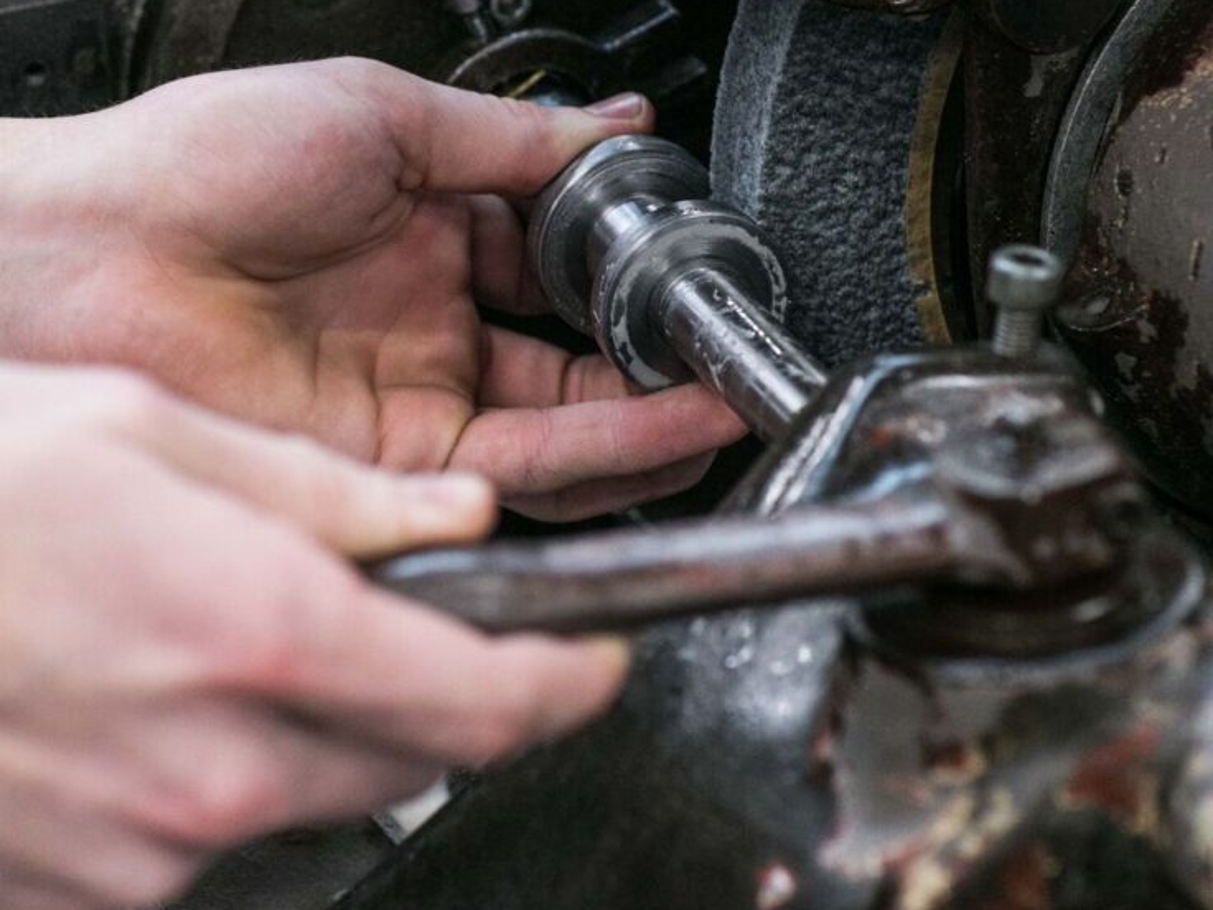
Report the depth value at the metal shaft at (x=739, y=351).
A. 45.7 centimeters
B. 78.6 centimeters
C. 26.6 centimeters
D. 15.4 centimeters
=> B
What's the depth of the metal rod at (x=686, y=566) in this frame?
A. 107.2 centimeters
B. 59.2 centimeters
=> B
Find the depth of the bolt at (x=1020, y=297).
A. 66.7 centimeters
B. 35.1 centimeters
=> A
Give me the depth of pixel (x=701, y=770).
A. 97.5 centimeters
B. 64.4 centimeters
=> B
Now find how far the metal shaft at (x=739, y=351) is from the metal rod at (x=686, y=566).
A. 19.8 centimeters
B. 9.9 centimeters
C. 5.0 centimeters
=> A
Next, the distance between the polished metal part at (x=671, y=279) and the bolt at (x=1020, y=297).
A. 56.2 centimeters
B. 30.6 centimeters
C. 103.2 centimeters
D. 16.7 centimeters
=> D
